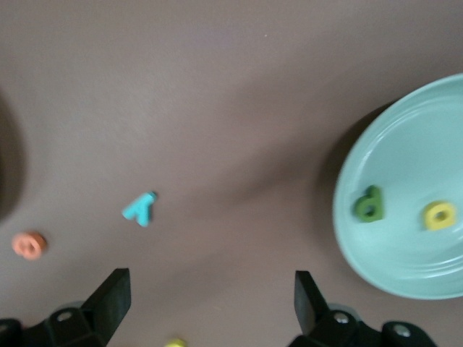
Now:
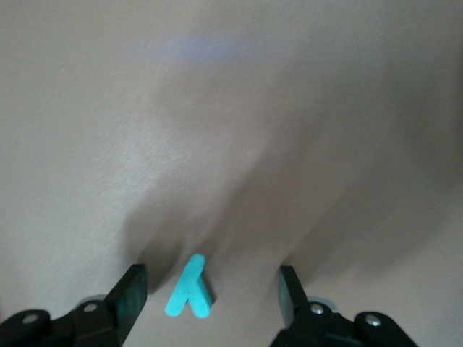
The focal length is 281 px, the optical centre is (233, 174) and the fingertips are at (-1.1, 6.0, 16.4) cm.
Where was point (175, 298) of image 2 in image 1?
[131, 210]
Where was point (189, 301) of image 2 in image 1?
[137, 215]
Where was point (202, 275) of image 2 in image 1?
[149, 207]
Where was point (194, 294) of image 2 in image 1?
[141, 213]
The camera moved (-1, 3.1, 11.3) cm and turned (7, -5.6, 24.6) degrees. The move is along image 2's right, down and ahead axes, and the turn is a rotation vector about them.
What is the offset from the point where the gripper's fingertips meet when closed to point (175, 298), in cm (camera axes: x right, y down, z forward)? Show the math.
In image 1: (131, 210)
Lens distortion: small
Without the rotation = (131, 210) rotated by (-7, 5.6, -24.6) degrees = (189, 277)
Parallax in y = 277 − 298 = -21 px
Pixels from centre = 277 − 174 = 103 px
Depth = (focal length × move down − pixels from centre × move ahead) / parallax = (281 × 3.1 − 103 × 11.3) / (-21) = (871.1 − 1163.9) / (-21) = -292.8 / (-21) = 13.9 cm
Right of the camera = (x − centre x) × depth / focal length = (175 − 233) × 13.9 / 281 = -2.9 cm
Down from the camera = (y − centre y) × depth / focal length = (298 − 174) × 13.9 / 281 = 6.1 cm
Offset = (right, down, depth) − fingertips = (-2.9, 6.1, 13.9) − (-1.1, 6.0, 16.4) = (-1.8, 0.1, -2.5) cm
Is that point where the fingertips would close? maybe
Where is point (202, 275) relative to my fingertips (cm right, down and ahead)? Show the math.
In image 1: (149, 207)
Lens distortion: small, but there's too little parallax to triangulate reliably
Depth ≈ 15.1 cm
Right of the camera = (x − centre x) × depth / focal length = (202 − 233) × 15.1 / 281 = -1.7 cm
Down from the camera = (y − centre y) × depth / focal length = (275 − 174) × 15.1 / 281 = 5.4 cm
Offset = (right, down, depth) − fingertips = (-1.7, 5.4, 15.1) − (-1.1, 6.0, 16.4) = (-0.6, -0.6, -1.3) cm
Is that point where the fingertips would close? yes
